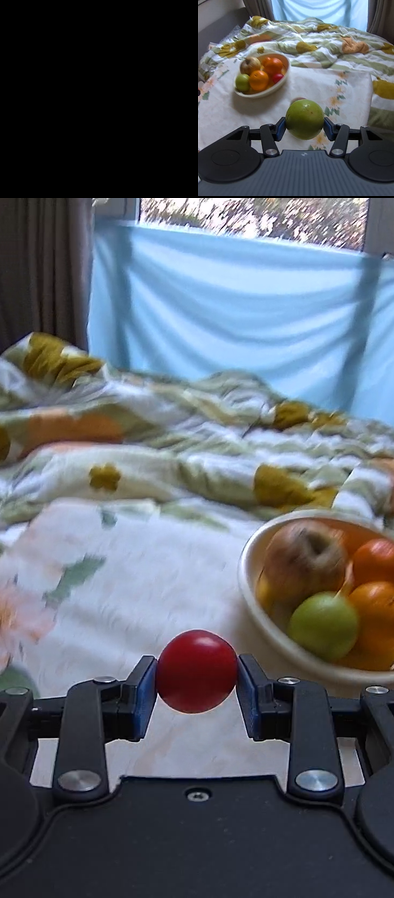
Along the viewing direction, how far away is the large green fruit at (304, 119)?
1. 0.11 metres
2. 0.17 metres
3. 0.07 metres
1.
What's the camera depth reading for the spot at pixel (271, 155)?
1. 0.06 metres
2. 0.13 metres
1.
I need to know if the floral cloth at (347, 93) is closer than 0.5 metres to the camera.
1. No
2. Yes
2.
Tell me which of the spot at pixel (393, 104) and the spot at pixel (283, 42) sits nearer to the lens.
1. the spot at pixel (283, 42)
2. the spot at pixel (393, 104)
2.
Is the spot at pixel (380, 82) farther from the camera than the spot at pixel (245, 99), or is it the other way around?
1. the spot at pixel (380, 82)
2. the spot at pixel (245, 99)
1.
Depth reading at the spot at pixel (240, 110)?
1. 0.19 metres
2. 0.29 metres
2.
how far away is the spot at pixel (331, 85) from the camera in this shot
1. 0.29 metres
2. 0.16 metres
1.
